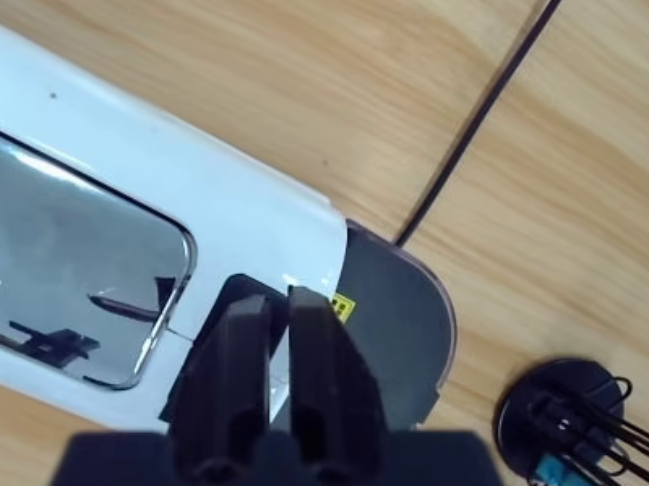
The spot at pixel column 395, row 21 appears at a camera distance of 35.2 centimetres.
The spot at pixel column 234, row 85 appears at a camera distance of 33.4 centimetres.
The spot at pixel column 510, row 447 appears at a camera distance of 38.8 centimetres.
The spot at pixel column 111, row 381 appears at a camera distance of 12.1 centimetres.
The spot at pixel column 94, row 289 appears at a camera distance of 11.6 centimetres.
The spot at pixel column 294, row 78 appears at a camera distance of 34.2 centimetres.
